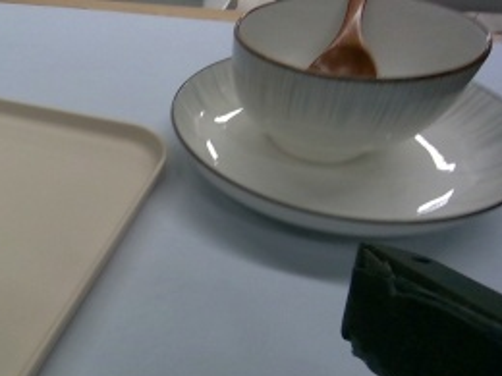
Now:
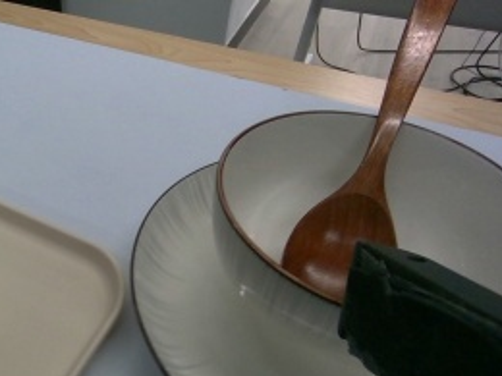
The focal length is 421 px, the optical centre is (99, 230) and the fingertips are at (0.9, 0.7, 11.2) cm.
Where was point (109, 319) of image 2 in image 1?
[154, 171]
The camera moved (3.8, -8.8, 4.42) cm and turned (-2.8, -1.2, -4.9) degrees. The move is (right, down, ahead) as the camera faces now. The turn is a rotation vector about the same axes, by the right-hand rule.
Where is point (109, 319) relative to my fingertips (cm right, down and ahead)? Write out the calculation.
Same point in image 1: (154, 171)
Lens distortion: small
Without the rotation = (154, 171) rotated by (2.8, 1.2, 4.9) degrees = (169, 155)
Disparity in y = 155 - 319 = -164 px
Pixels from centre = 155 - 230 = -75 px
Depth = (focal length · move down - pixels from centre · move ahead) / disparity = (421 · (-8.8) - (-75) · 4.42) / (-164) = (-3704.8 - (-331.5)) / (-164) = -3373.3 / (-164) = 20.6 cm
Right of the camera = (x - centre x) · depth / focal length = (109 - 99) · 20.6 / 421 = 0.5 cm
Down from the camera = (y - centre y) · depth / focal length = (319 - 230) · 20.6 / 421 = 4.4 cm
From the fingertips = (right, down, depth) - fingertips = (0.5, 4.4, 20.6) - (0.9, 0.7, 11.2) = (-0.4, 3.7, 9.4) cm
Between the fingers? no
